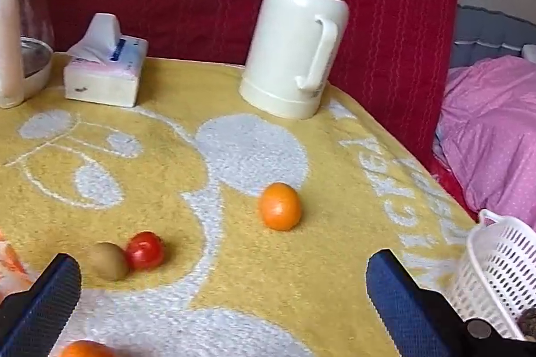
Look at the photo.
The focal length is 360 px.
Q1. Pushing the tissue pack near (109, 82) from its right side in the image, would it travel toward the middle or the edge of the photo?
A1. The edge.

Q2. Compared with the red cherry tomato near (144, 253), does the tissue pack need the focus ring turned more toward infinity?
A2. Yes.

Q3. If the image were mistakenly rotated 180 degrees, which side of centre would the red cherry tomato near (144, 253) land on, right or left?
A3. Right.

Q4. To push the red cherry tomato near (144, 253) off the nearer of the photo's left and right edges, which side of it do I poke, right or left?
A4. Right.

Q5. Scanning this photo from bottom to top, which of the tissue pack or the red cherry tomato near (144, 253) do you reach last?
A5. The tissue pack.

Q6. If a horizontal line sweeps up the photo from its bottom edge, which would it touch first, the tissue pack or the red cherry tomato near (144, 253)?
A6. The red cherry tomato.

